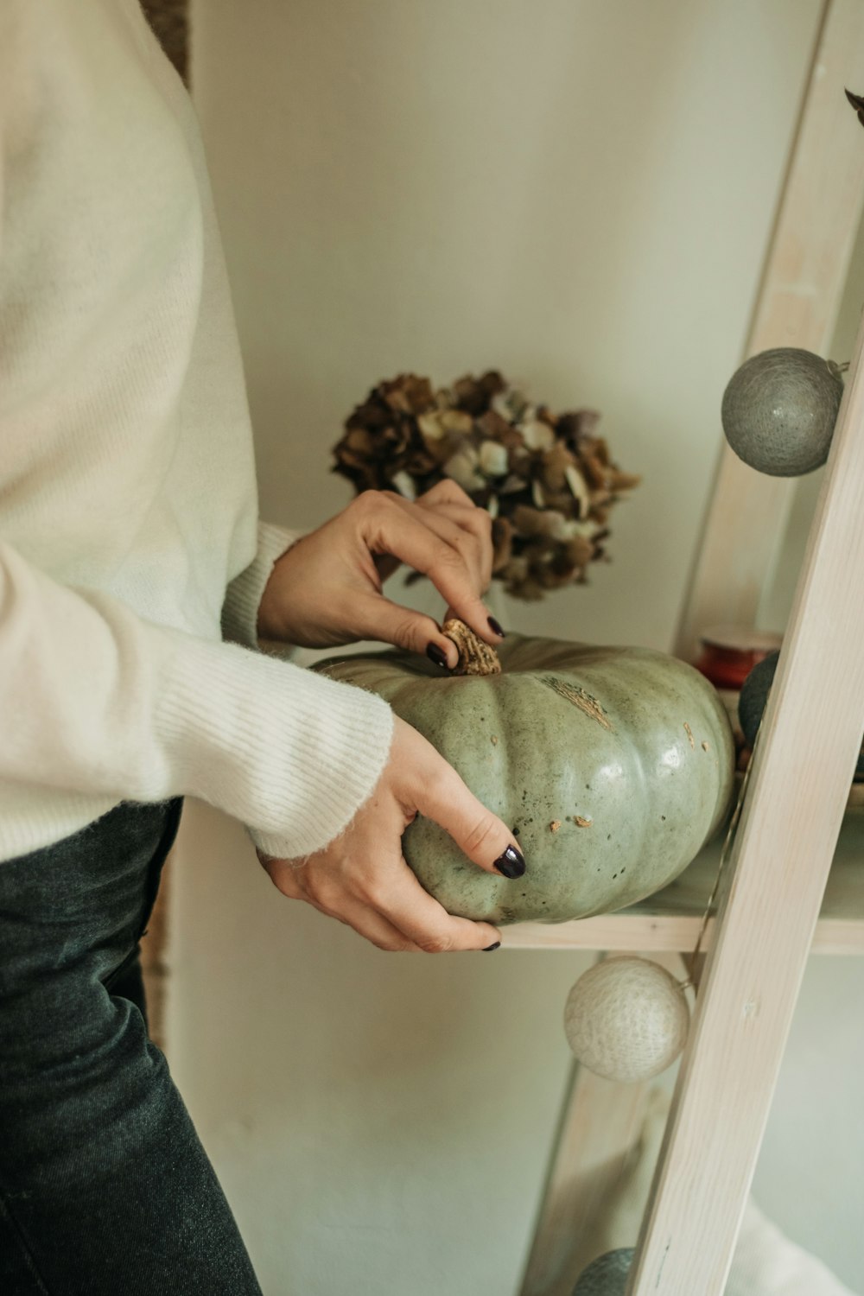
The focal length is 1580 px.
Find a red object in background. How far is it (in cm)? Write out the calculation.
Pixel: (733, 653)
Endpoints: (697, 669), (781, 635)
Span in the image = √((781 - 697)² + (669 - 635)²) = 91 px
Actual span ≈ 5.9 cm
Depth = focal length × actual span / span in the image = 1580 × 5.9 / 91 = 102.4 cm
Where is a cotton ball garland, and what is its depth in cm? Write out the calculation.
Pixel: (783, 411)
Endpoints: (760, 472), (802, 350)
Span in the image = √((802 - 760)² + (472 - 350)²) = 129 px
Actual span ≈ 7.0 cm
Depth = focal length × actual span / span in the image = 1580 × 7.0 / 129 = 85.7 cm
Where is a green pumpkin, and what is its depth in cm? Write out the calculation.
Pixel: (563, 770)
Endpoints: (319, 669), (727, 805)
Span in the image = √((727 - 319)² + (805 - 669)²) = 430 px
Actual span ≈ 21.9 cm
Depth = focal length × actual span / span in the image = 1580 × 21.9 / 430 = 80.5 cm
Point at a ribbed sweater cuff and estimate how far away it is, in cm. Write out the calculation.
Pixel: (274, 743)
Endpoints: (170, 683), (367, 797)
Span in the image = √((367 - 170)² + (797 - 683)²) = 228 px
Actual span ≈ 11.0 cm
Depth = focal length × actual span / span in the image = 1580 × 11.0 / 228 = 76.2 cm
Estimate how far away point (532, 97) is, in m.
1.06
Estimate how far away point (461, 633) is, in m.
0.87
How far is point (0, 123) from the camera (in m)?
0.71
